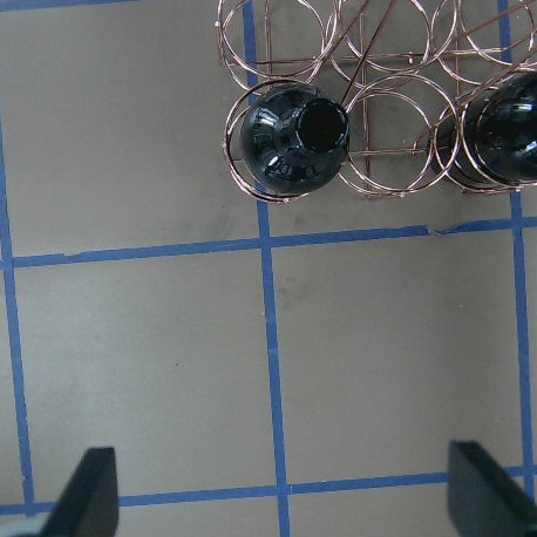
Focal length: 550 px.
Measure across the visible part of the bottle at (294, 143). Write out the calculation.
True size ≈ 6.9 cm
Edges: (294, 85), (294, 192)
Apparent size = 192 - 85 = 107 px
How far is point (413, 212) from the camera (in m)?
0.514
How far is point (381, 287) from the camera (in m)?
0.518
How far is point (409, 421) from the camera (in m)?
0.524
